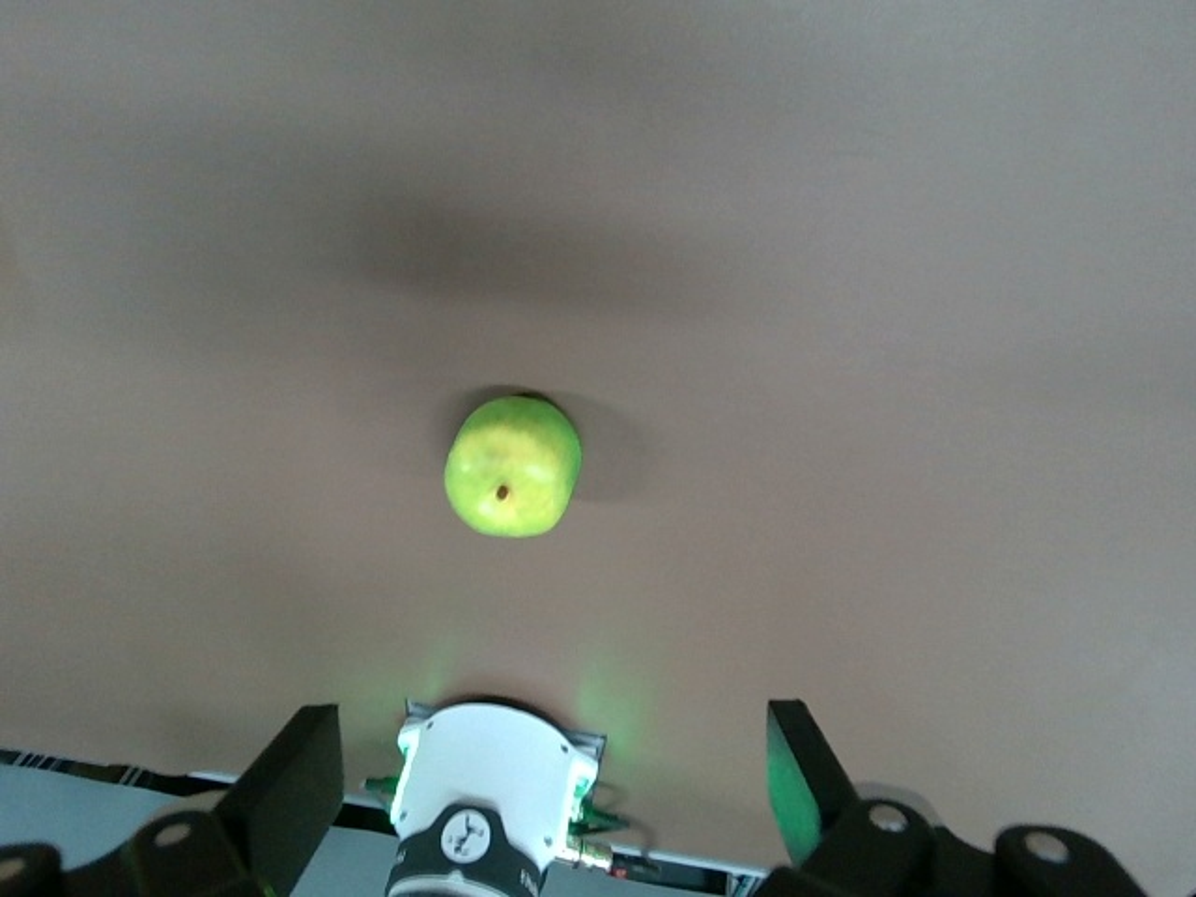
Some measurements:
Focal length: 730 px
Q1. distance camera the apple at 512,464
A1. Roughly 0.401 meters.

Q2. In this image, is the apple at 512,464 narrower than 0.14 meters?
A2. Yes.

